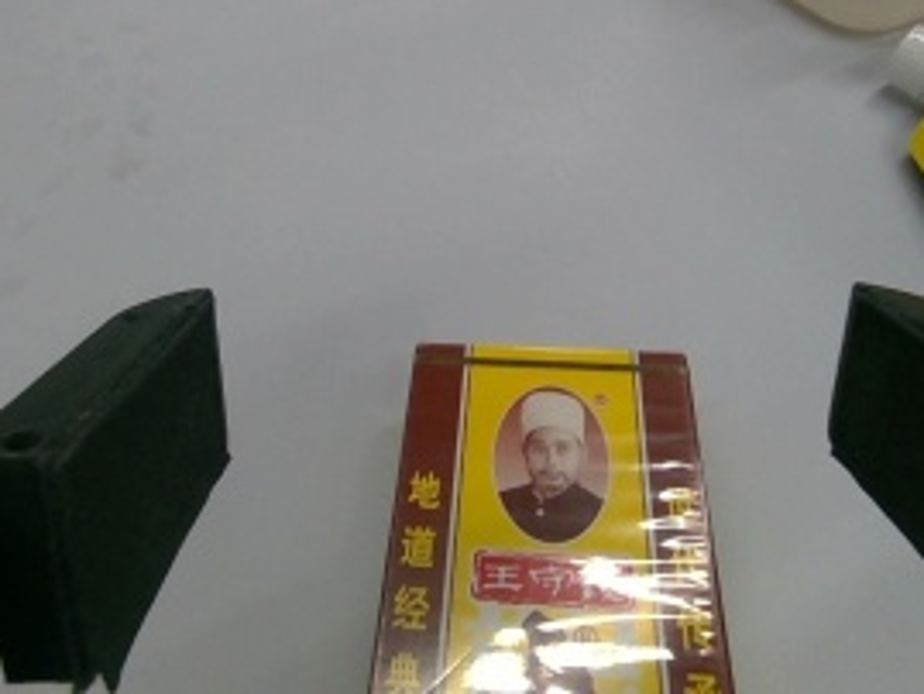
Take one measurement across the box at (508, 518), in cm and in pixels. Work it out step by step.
Actual size ≈ 5.7 cm
Edge pixels: (393, 518), (705, 518)
Size in pixels = 705 - 393 = 312 px
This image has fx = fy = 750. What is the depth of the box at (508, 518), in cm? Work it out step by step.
Distance from the camera = focal length × actual size / size in pixels = 750 × 5.7 / 312 = 13.7 cm
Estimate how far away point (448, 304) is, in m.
0.201
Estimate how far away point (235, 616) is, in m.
0.150
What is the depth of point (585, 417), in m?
0.150
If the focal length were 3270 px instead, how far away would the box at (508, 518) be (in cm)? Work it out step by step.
Distance from the camera = focal length × actual size / size in pixels = 3270 × 5.7 / 312 = 59.7 cm
